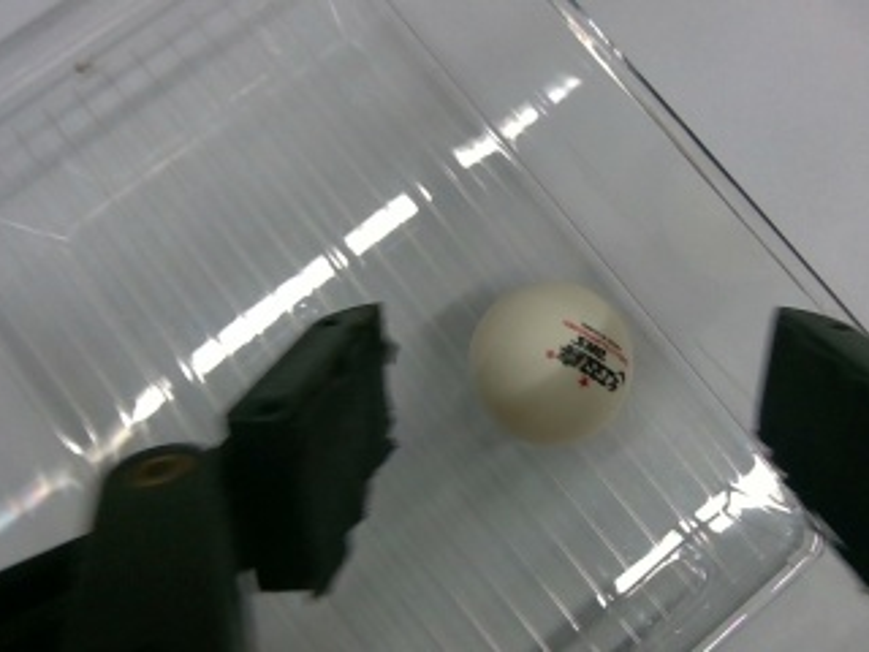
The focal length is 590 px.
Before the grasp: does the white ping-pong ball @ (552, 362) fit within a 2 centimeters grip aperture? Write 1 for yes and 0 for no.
0
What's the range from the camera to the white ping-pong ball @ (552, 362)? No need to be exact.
13 centimeters from the camera.
